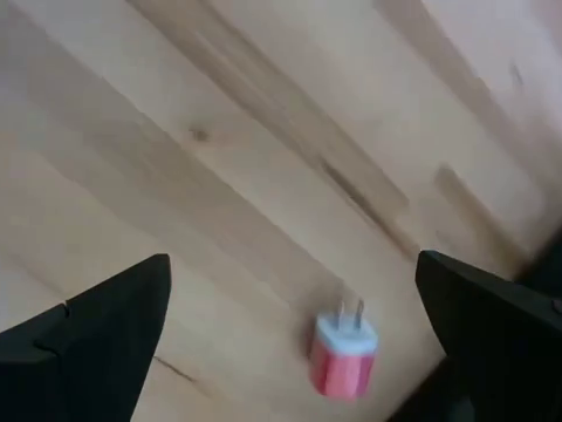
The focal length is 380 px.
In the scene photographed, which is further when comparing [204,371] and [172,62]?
[204,371]

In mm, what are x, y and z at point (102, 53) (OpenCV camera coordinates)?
(-76, -67, 159)

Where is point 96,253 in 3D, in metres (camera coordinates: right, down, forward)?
(-0.088, 0.020, 0.179)

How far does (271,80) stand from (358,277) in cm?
11.6

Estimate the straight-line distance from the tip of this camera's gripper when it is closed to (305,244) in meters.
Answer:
0.10

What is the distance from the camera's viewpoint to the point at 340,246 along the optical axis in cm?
21.0

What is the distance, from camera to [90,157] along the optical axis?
0.17m

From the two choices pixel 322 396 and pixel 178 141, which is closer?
pixel 178 141

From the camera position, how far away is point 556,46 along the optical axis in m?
0.21

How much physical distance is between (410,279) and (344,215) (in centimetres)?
6.0

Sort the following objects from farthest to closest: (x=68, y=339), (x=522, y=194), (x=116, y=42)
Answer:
(x=522, y=194)
(x=116, y=42)
(x=68, y=339)

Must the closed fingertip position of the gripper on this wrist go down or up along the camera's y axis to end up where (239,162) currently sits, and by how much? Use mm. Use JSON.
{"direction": "up", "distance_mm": 41}

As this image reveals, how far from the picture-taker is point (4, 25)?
14.8 centimetres

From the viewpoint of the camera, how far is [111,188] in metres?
0.17

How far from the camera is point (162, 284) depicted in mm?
97

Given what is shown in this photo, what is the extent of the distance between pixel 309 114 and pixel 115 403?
0.15 metres

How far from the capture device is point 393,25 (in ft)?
0.61

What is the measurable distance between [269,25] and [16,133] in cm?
12.0

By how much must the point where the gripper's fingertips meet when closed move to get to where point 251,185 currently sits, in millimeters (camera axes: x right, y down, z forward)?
(-22, -30, 80)

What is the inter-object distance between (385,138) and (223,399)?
169mm

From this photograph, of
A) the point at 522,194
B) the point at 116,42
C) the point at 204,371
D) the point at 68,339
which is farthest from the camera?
the point at 522,194

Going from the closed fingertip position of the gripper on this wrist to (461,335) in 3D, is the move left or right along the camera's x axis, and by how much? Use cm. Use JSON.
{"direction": "right", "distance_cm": 3.5}

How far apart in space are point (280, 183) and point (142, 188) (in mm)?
66

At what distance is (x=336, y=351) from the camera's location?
0.20 meters

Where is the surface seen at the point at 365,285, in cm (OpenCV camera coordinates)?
(4.8, 4.2, 22.0)

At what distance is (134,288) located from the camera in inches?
3.20

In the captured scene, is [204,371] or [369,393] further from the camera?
[369,393]
